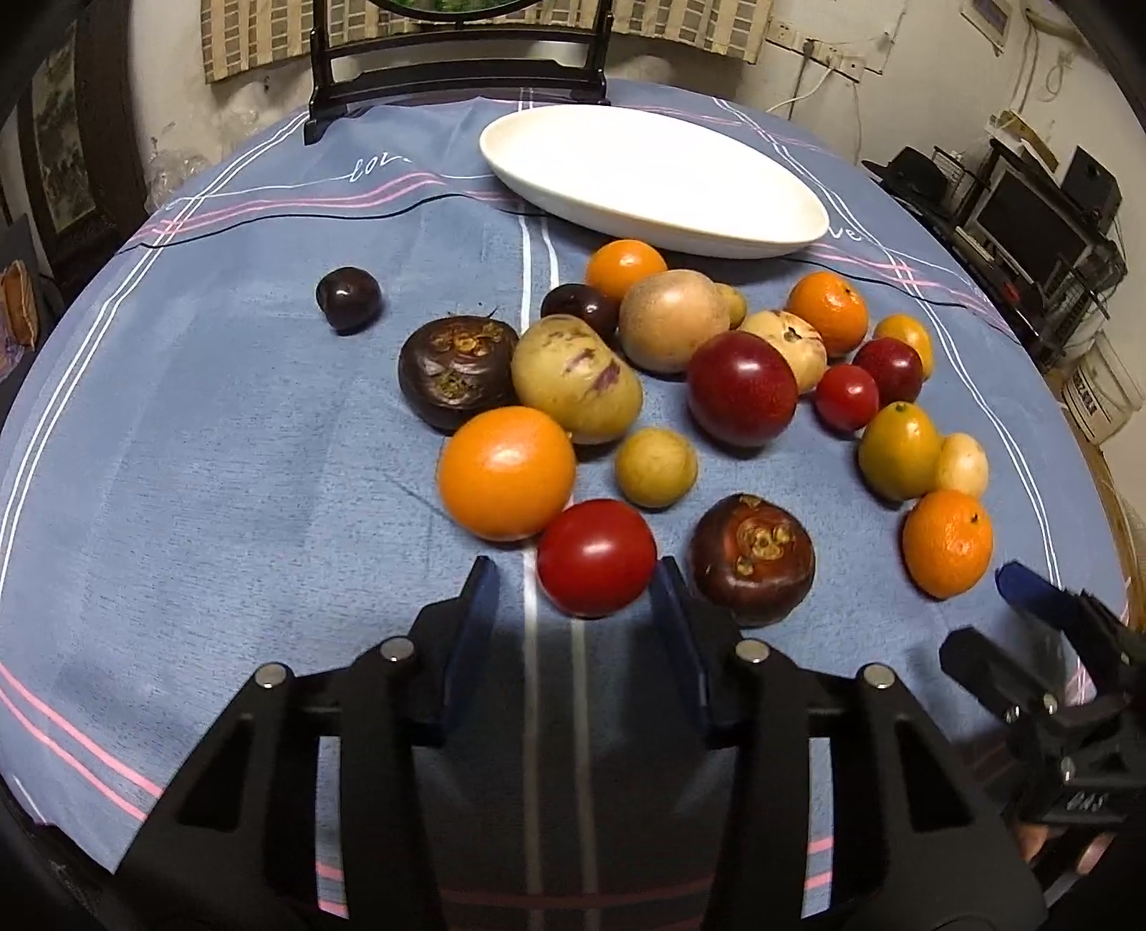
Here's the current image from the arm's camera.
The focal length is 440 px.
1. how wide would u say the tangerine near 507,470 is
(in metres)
Around 0.037 m
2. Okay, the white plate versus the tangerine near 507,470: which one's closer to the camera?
The tangerine
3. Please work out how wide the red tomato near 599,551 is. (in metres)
Around 0.032 m
